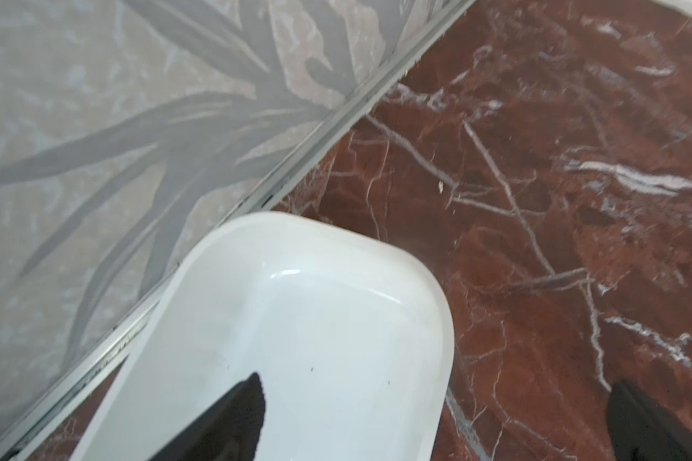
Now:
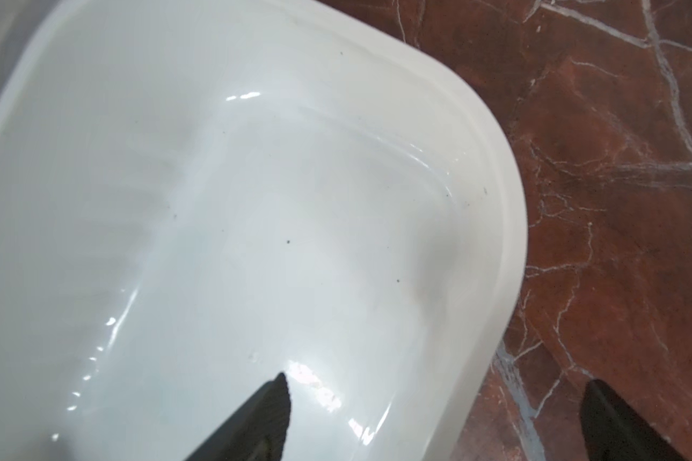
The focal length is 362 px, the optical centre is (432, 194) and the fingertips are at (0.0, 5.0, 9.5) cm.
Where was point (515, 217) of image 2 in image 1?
[447, 324]
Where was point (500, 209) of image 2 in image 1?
[438, 317]
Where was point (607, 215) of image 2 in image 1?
[510, 315]
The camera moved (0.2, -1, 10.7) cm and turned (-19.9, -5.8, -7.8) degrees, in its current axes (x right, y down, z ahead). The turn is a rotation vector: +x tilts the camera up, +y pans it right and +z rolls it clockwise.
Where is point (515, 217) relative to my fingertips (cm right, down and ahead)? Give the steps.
Match in image 1: (447, 324)
Lens distortion: small, but non-square pixels can throw off triangulation
Depth: about 9.1 cm
Right of the camera = (x - centre x) * depth / focal length = (515 - 432) * 9.1 / 362 = 2.1 cm
Down from the camera = (y - centre y) * depth / focal length = (217 - 194) * 9.1 / 362 = 0.6 cm
From the fingertips = (right, down, depth) - fingertips = (2.1, 0.6, 9.1) - (0.0, 5.0, 9.5) = (2.1, -4.4, -0.4) cm
Between the fingers? no
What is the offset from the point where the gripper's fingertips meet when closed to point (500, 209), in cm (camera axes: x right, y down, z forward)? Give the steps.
Match in image 1: (438, 317)
Lens distortion: small
Without the rotation = (438, 317) rotated by (19.9, 5.8, 7.8) degrees = (466, 190)
Parallax in x = 466 - 500 = -34 px
Pixels from centre = 466 - 432 = 34 px
Depth = (focal length * move right - pixels from centre * move ahead) / parallax = (362 * 0.2 - 34 * 10.7) / (-34) = (72.4 - 363.8) / (-34) = -291.4 / (-34) = 8.6 cm
Right of the camera = (x - centre x) * depth / focal length = (500 - 432) * 8.6 / 362 = 1.6 cm
Down from the camera = (y - centre y) * depth / focal length = (209 - 194) * 8.6 / 362 = 0.4 cm
From the fingertips = (right, down, depth) - fingertips = (1.6, 0.4, 8.6) - (0.0, 5.0, 9.5) = (1.6, -4.6, -0.9) cm
Between the fingers? no
